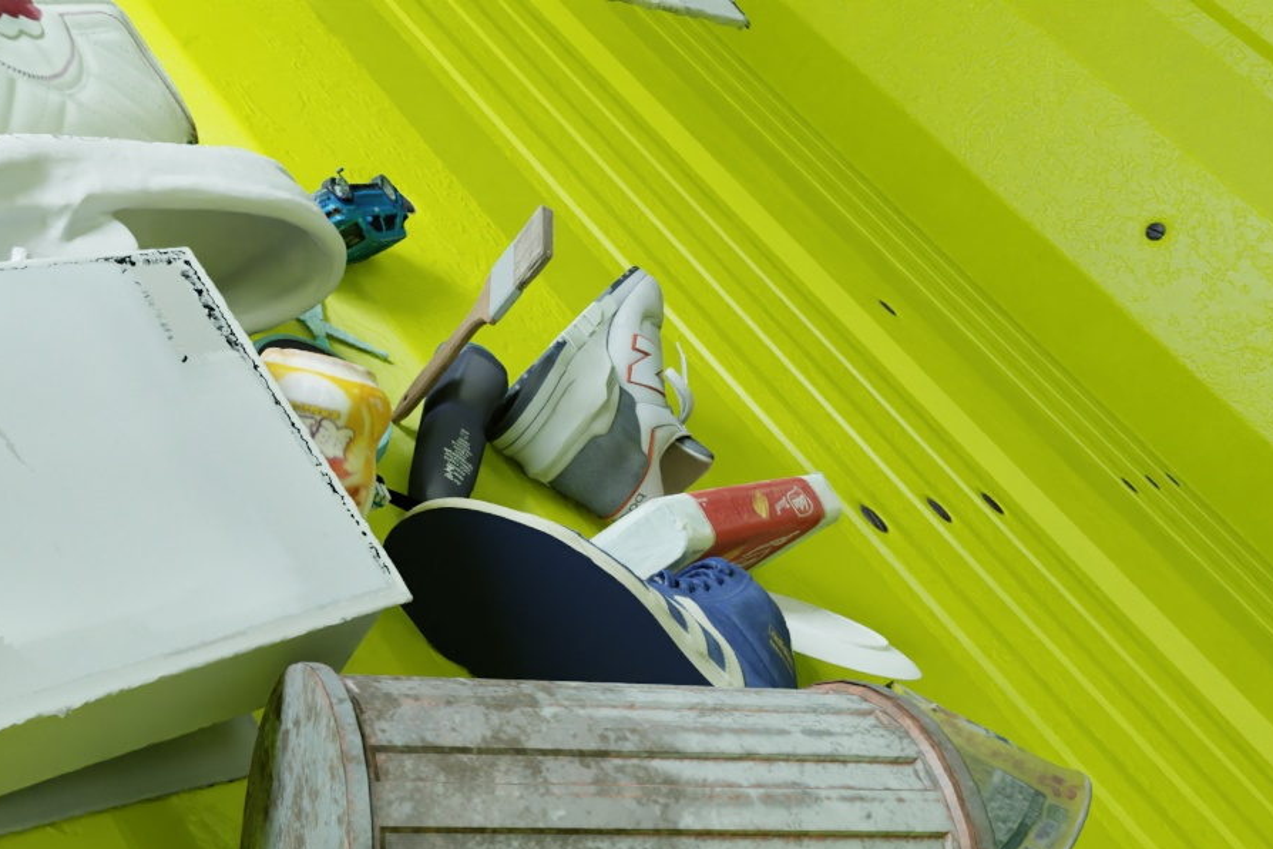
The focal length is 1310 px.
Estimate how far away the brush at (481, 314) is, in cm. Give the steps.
Edge pixels: (553, 219), (394, 424)
True size parallel to the image plane ≈ 13.2 cm
Size in pixels = √((553 - 394)² + (424 - 219)²) = 259 px
Depth = focal length · true size / size in pixels = 1310 · 13.2 / 259 = 66.8 cm
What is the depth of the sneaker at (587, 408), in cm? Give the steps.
Edge pixels: (659, 285), (495, 450)
True size parallel to the image plane ≈ 14.6 cm
Size in pixels = √((659 - 495)² + (450 - 285)²) = 233 px
Depth = focal length · true size / size in pixels = 1310 · 14.6 / 233 = 82.1 cm
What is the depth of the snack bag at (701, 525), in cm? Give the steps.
Edge pixels: (592, 541), (841, 503)
True size parallel to the image plane ≈ 14.6 cm
Size in pixels = √((841 - 592)² + (541 - 503)²) = 252 px
Depth = focal length · true size / size in pixels = 1310 · 14.6 / 252 = 75.9 cm
